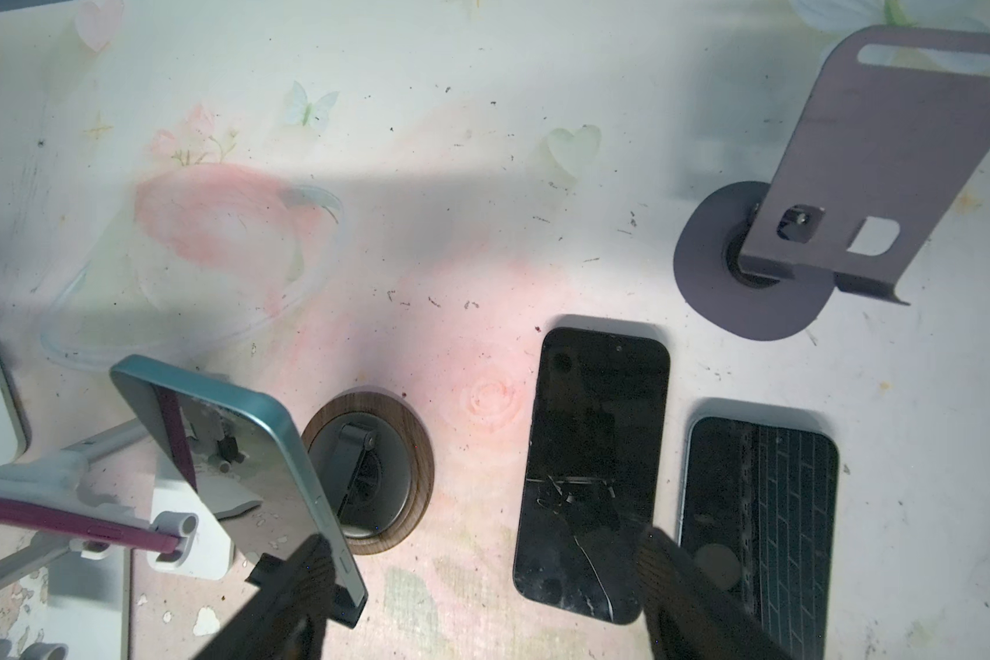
> I need the width of the phone seen at x=588, y=498.
roughly 2.8 in
